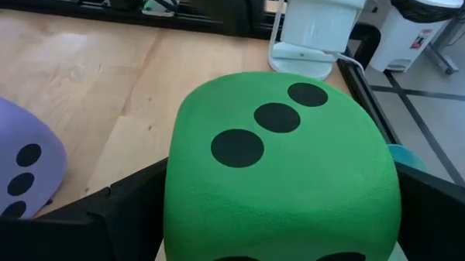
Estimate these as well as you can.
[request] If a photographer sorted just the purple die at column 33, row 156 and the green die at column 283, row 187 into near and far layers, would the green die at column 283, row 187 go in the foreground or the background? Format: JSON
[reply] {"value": "the foreground"}
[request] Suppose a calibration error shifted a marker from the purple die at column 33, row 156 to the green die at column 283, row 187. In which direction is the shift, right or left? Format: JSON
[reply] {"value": "right"}
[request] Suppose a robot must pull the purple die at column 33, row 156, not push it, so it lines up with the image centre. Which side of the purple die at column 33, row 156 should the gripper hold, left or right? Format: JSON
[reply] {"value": "right"}
